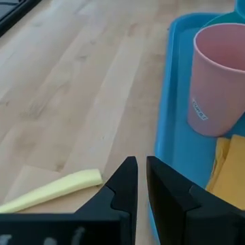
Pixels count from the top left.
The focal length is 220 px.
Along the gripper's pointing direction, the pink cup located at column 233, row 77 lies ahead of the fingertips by 99 millimeters.
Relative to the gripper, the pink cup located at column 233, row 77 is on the right.
